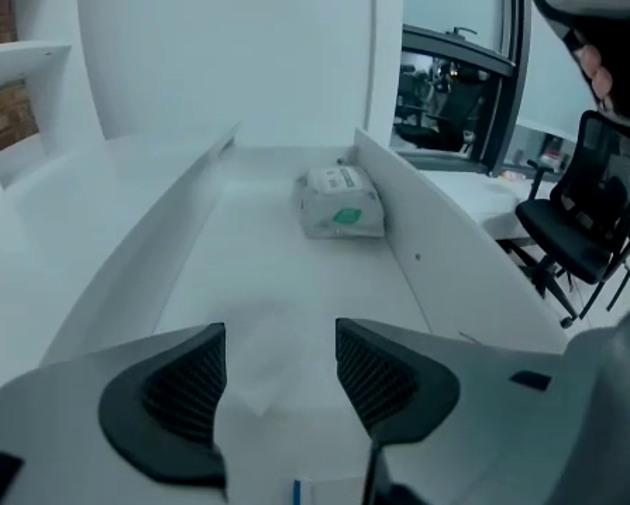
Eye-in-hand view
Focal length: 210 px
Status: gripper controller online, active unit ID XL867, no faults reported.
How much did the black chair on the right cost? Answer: The photo can't tell me what the chair cost.
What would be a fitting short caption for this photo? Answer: Gripper reaching into a white tray
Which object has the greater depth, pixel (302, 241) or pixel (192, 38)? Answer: pixel (192, 38)
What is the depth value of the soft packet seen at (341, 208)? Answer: approximately 291 mm
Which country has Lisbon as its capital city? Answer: Lisbon is the capital of Portugal.
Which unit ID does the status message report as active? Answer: XL867
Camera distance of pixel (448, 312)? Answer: approximately 194 mm
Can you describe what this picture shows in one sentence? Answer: A gripper with two dark ridged fingertips points into a long white open tray holding a pale wrapped package with a green mark, with a black office chair and a dark-framed window off to the right.
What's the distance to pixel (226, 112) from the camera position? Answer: approximately 543 mm
